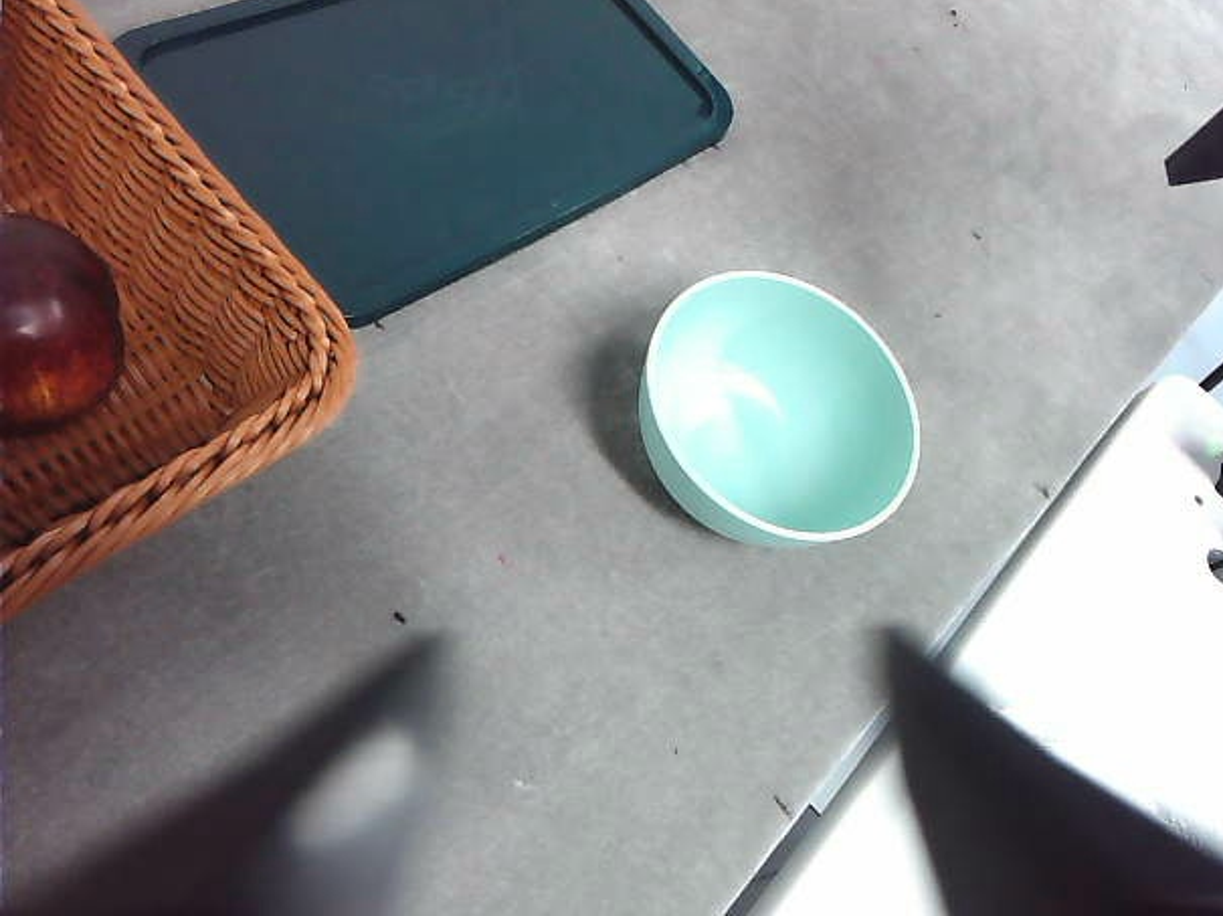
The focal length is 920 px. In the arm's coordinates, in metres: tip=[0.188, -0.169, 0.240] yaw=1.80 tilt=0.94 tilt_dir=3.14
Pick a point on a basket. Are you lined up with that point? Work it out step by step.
Basket: at (239, 350)
Where the gripper would land if lowered straight down: (470, 858)
Offset right in the image ≈ -0.101 m
Offset up in the image ≈ 0.153 m
Image right, in the arm's axes = (cos(yaw), sin(yaw)) = (cos(1.80), sin(1.80)) = (-0.227, 0.974)
Image up, in the arm's axes = (-sin(yaw), cos(yaw)) = (-0.974, -0.227)
Move = offset right × image right + offset up × image up = -0.101 × (-0.227, 0.974) + 0.153 × (-0.974, -0.227) = (-0.126, -0.133) m
New position = tip + move = (0.188, -0.169) + (-0.126, -0.133) = (0.062, -0.302) m
Distance to move = √((-0.126)² + (-0.133)²) = 0.183 m
Lined up (within 0.02 m)? 0.183 ≥ 0.02, so no
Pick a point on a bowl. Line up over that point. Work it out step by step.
Bowl: at (779, 421)
Where the gripper would land if lowered straight down: (470, 858)
Offset right in the image ≈ 0.122 m
Offset up in the image ≈ 0.188 m
Image right, in the arm's axes = (cos(yaw), sin(yaw)) = (cos(1.80), sin(1.80)) = (-0.227, 0.974)
Image up, in the arm's axes = (-sin(yaw), cos(yaw)) = (-0.974, -0.227)
Move = offset right × image right + offset up × image up = 0.122 × (-0.227, 0.974) + 0.188 × (-0.974, -0.227) = (-0.211, 0.076) m
New position = tip + move = (0.188, -0.169) + (-0.211, 0.076) = (-0.023, -0.093) m
Distance to move = √((-0.211)² + 0.076²) = 0.224 m
Already lined up (within 0.02 m)? 0.224 ≥ 0.02, so no
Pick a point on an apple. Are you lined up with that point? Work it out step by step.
Apple: at (61, 310)
Where the gripper would land if lowered straight down: (470, 858)
Offset right in the image ≈ -0.143 m
Offset up in the image ≈ 0.135 m
Image right, in the arm's axes = (cos(yaw), sin(yaw)) = (cos(1.80), sin(1.80)) = (-0.227, 0.974)
Image up, in the arm's axes = (-sin(yaw), cos(yaw)) = (-0.974, -0.227)
Move = offset right × image right + offset up × image up = -0.143 × (-0.227, 0.974) + 0.135 × (-0.974, -0.227) = (-0.099, -0.170) m
New position = tip + move = (0.188, -0.169) + (-0.099, -0.170) = (0.089, -0.339) m
Distance to move = √((-0.099)² + (-0.170)²) = 0.197 m
Lined up (within 0.02 m)? 0.197 ≥ 0.02, so no
